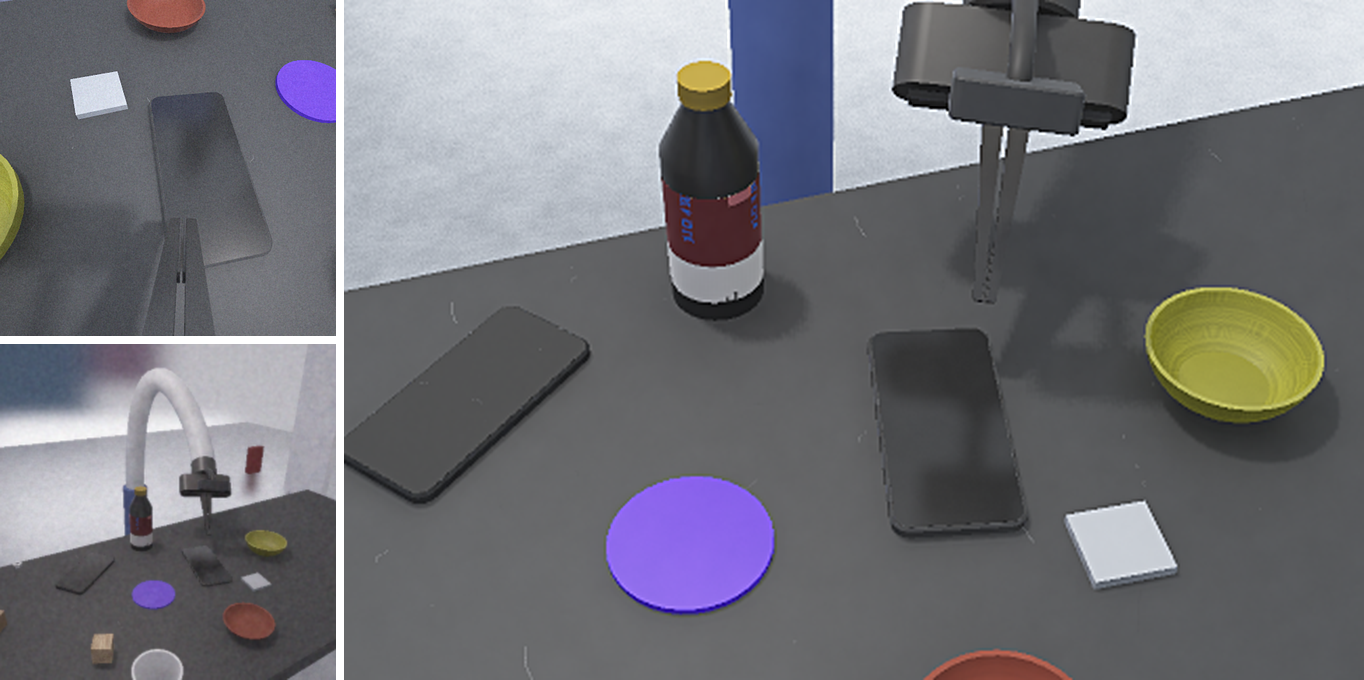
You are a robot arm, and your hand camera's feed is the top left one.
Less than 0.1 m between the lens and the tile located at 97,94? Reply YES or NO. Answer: NO.
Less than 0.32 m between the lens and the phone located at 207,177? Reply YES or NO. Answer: YES.
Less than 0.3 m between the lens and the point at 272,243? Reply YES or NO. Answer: YES.
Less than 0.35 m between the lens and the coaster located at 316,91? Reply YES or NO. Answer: YES.
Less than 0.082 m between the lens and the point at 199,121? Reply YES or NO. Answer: NO.
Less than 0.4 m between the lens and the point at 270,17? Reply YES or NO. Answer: YES.
